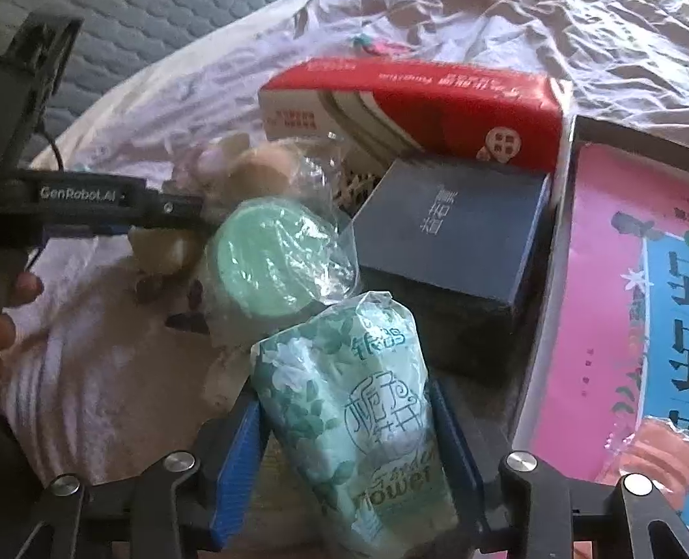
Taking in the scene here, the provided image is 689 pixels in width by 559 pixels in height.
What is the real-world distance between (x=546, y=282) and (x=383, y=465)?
0.336ft

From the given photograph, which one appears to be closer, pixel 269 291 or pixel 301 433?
pixel 301 433

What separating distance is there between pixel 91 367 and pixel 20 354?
0.297ft

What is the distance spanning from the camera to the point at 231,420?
94mm

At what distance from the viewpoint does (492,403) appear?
158mm

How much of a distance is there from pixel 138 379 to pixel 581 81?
46.4cm

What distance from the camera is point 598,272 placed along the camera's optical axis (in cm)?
18.1

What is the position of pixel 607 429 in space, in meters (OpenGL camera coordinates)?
(0.109, -0.063, -0.133)

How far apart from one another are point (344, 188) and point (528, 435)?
134 millimetres

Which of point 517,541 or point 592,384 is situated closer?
point 517,541

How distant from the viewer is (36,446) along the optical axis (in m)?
0.183

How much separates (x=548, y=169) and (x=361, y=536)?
16.5cm

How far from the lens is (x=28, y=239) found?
0.139 m

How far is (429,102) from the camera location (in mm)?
179

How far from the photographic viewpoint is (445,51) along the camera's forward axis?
400mm

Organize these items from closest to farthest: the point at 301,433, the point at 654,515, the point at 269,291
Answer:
1. the point at 654,515
2. the point at 301,433
3. the point at 269,291

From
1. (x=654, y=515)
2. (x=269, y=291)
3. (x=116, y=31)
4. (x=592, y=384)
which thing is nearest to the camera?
(x=654, y=515)

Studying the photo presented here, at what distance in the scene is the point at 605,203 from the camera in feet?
0.677

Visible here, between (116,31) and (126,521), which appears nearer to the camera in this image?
(126,521)

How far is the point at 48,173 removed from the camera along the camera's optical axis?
0.127 meters

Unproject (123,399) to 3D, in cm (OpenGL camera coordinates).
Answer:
(-11.8, -6.4, -18.5)

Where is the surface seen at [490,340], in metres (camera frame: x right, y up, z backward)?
(0.054, -0.023, -0.142)

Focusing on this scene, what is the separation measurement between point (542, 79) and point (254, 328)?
0.628ft
